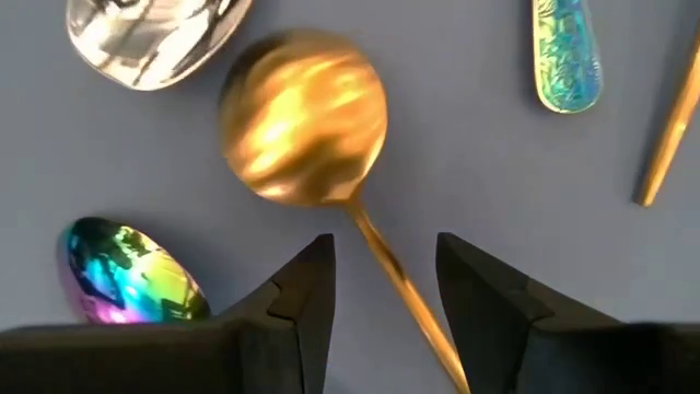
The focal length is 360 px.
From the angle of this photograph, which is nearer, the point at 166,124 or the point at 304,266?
the point at 304,266

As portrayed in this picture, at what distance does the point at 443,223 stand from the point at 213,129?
0.271 ft

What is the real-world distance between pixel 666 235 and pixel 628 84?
0.181 feet

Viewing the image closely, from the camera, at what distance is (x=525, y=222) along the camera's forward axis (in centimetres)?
12.2

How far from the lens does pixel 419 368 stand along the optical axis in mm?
130

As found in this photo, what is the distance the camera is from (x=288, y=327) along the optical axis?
5.7 centimetres

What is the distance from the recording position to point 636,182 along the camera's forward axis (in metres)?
0.120

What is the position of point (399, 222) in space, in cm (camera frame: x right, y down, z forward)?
(1.7, 0.9, 12.1)

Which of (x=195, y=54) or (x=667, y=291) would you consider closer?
(x=195, y=54)

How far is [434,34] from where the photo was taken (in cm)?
11.1

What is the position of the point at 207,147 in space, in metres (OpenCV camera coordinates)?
(-0.047, -0.017, 0.116)

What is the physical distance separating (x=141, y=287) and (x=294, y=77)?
0.080m

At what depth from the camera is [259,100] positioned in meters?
0.094

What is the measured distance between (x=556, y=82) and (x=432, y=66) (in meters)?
0.039

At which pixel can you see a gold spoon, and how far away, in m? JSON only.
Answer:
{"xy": [304, 118], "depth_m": 0.093}

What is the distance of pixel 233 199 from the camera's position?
0.119m

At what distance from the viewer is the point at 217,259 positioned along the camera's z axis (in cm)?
12.2
